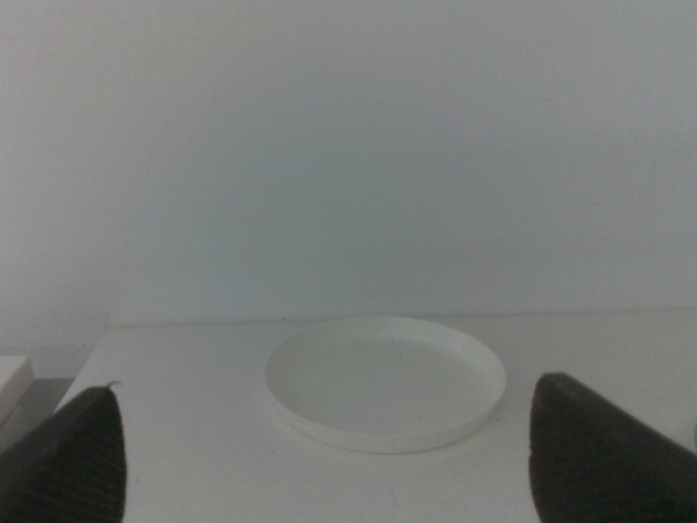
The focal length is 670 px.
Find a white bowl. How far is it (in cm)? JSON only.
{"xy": [386, 384], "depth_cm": 53.4}
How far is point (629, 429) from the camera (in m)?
0.095
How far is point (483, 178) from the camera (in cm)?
61.2
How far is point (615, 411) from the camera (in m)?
0.102
